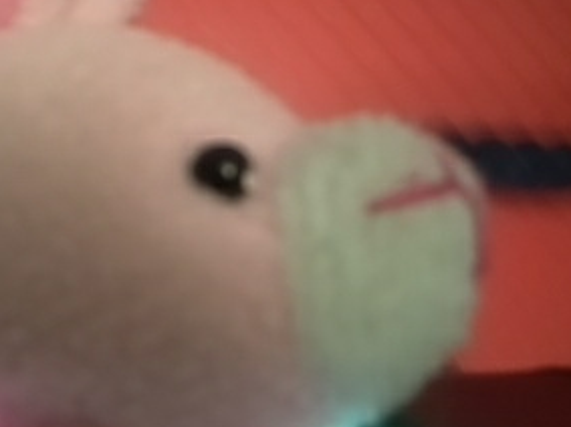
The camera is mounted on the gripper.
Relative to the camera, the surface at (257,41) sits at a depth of 17.9 cm.
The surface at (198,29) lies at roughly 17.4 cm from the camera.
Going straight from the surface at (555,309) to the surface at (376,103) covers 8.0 cm.
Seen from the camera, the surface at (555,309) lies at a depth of 20.6 cm.
